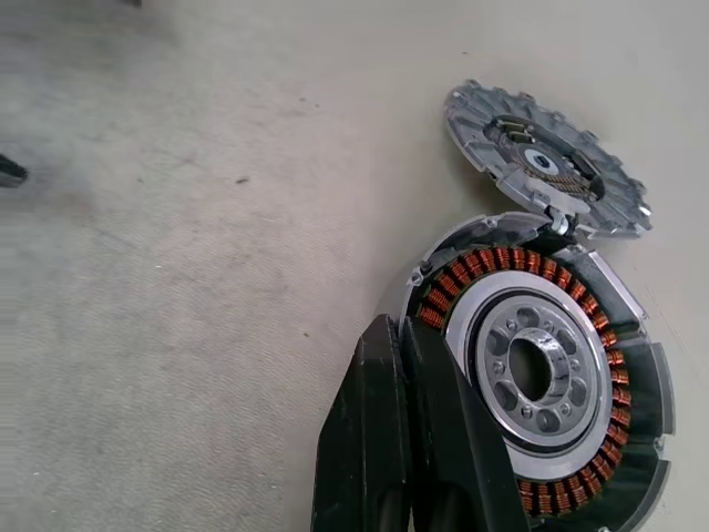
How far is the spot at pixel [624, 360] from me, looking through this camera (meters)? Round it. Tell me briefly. The range from the camera to the spot at pixel [624, 360] is 0.12 m.
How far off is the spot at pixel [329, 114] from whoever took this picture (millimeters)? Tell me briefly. Along the camera's viewing axis, the spot at pixel [329, 114] is 165 mm out.
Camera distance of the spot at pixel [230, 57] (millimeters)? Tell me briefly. The depth of the spot at pixel [230, 57] is 163 mm.
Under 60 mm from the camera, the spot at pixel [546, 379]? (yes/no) no
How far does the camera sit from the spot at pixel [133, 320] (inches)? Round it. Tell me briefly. The distance between the lens and the spot at pixel [133, 320] is 4 in.
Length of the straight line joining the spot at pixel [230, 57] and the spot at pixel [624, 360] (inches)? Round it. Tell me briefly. Between the spot at pixel [230, 57] and the spot at pixel [624, 360], the distance is 7 in.
